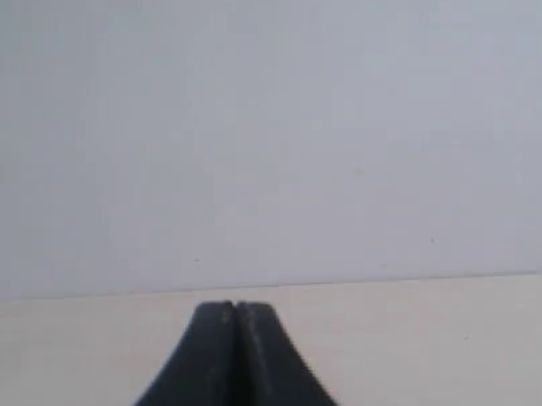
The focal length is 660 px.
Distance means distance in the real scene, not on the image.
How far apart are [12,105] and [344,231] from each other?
356 mm

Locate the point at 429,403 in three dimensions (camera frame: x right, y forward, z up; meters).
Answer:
(0.119, 0.517, -0.152)

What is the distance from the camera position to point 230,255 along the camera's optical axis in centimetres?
69.7

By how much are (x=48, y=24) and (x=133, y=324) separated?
0.295 metres

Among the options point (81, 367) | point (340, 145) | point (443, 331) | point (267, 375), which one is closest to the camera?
point (267, 375)

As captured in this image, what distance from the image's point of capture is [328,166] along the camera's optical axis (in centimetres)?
67.2

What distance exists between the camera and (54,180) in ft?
2.140

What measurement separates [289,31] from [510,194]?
28.6 cm

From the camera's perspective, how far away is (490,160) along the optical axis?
0.682 meters

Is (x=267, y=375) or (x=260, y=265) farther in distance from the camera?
(x=260, y=265)

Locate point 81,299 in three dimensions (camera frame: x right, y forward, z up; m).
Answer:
(-0.200, 0.692, -0.102)

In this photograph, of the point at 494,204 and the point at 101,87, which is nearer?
the point at 101,87

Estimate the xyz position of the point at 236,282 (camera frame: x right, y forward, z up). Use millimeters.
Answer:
(-37, 709, -85)

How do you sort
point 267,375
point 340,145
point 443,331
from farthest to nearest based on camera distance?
point 340,145, point 443,331, point 267,375

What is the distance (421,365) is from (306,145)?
0.232 meters

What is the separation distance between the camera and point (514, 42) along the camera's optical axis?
0.639 metres

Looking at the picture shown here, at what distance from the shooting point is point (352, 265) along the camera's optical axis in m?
0.713

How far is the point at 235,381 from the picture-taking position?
9.7 centimetres

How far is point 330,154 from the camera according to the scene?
66.7cm

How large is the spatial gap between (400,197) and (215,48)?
0.244 metres

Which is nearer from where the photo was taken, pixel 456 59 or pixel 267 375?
pixel 267 375

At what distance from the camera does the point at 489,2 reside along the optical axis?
623 mm

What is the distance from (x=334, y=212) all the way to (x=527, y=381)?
23.8 cm
